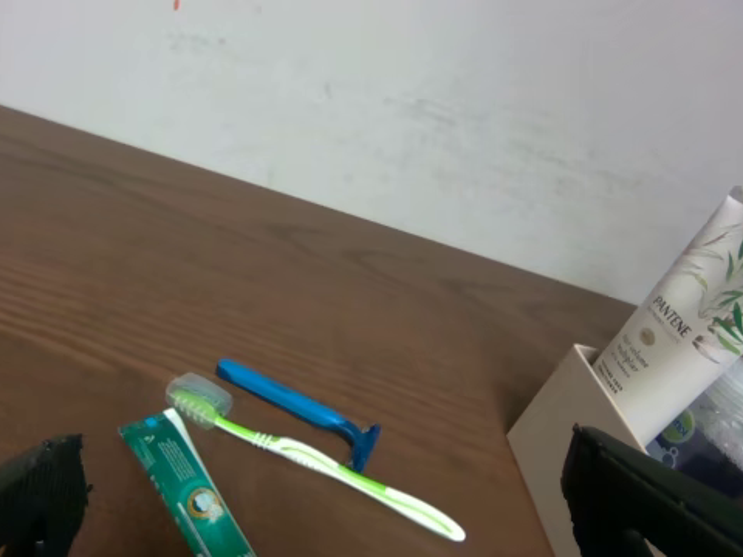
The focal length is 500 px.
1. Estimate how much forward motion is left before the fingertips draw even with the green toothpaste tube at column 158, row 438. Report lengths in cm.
13.5
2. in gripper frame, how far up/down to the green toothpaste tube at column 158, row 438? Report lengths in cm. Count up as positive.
-12.5
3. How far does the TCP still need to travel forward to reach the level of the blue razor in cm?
19.8
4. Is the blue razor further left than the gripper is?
yes
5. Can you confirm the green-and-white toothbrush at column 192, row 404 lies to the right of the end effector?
no
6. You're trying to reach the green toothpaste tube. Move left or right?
left
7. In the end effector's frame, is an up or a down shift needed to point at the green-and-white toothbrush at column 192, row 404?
down
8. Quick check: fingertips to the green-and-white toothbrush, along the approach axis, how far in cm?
16.1
